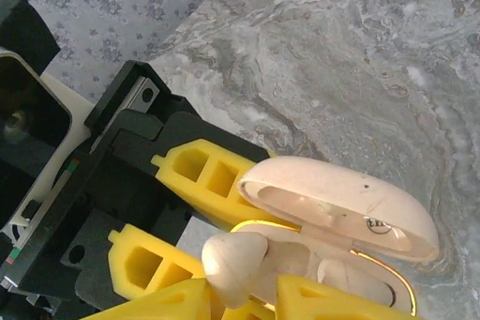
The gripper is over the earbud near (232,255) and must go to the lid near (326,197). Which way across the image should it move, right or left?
right
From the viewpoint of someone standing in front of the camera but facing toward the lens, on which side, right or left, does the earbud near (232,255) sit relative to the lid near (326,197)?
right
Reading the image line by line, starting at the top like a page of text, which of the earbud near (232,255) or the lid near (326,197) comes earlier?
the lid
